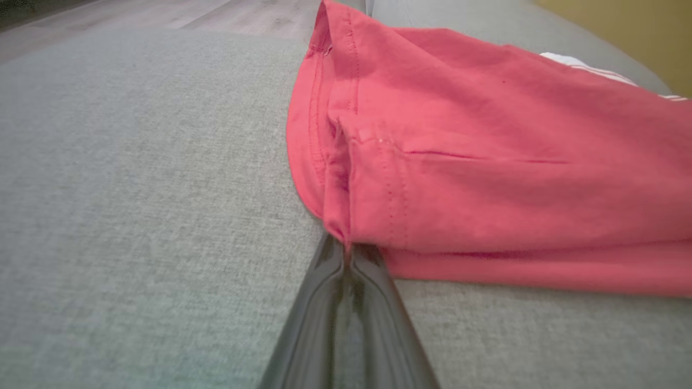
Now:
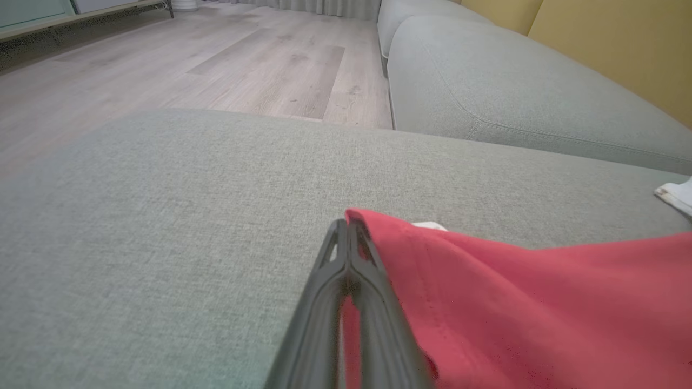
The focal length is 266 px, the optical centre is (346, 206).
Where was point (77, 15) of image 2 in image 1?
out of view
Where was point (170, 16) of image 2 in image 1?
out of view
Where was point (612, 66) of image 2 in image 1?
[586, 17]
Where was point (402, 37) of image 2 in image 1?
out of view
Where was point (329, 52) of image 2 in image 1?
[314, 17]
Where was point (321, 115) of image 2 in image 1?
hidden
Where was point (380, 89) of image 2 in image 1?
hidden
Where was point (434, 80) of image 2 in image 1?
[403, 23]
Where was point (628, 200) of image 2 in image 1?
hidden
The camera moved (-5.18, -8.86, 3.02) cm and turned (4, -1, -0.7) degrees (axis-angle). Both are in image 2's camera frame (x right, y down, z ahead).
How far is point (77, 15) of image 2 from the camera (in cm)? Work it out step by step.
Same point in image 1: out of view, so can't triangulate
Estimated depth ≈ 132.3 cm
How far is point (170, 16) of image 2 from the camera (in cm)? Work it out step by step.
Same point in image 1: out of view, so can't triangulate
Estimated depth ≈ 209.8 cm
